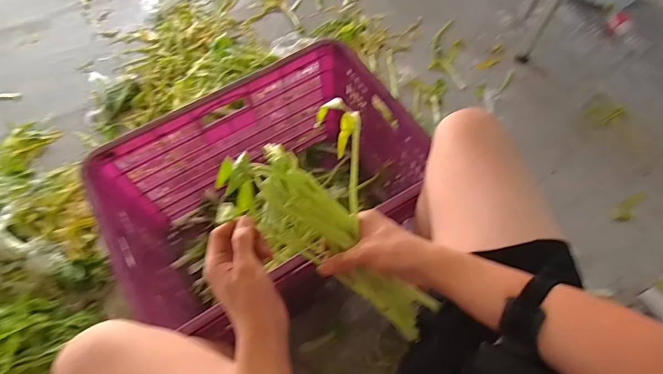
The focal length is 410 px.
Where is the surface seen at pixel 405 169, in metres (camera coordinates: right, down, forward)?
(0.170, -0.041, 0.938)

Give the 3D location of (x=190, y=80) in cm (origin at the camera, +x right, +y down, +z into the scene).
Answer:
(-41.7, -31.4, 120.9)

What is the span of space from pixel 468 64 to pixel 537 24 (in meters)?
0.26

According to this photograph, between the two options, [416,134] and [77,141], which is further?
[77,141]

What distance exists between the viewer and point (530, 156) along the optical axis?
121.5 cm

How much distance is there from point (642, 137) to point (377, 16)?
93.1 cm

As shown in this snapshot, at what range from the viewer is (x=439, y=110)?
1293 millimetres

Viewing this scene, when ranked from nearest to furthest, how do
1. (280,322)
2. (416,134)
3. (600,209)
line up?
(280,322) → (416,134) → (600,209)

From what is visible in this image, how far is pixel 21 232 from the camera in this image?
3.539 ft

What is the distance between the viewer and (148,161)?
0.89 meters

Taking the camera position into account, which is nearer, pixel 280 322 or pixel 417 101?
pixel 280 322

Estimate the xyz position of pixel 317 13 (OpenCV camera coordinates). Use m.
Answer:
(-0.050, -0.645, 1.519)

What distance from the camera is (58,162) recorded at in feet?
4.19

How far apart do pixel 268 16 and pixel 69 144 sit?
809 mm

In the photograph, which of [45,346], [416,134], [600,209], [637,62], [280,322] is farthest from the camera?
[637,62]

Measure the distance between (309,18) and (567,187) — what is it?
103.7 centimetres

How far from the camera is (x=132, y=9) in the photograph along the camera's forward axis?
1548 mm

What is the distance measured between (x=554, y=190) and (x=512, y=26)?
24.46 inches

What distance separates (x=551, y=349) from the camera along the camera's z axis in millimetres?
380

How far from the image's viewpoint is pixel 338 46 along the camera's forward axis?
88.5 centimetres

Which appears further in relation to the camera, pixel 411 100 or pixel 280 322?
pixel 411 100

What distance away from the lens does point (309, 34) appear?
1.47m

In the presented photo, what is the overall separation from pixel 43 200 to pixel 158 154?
0.51 m
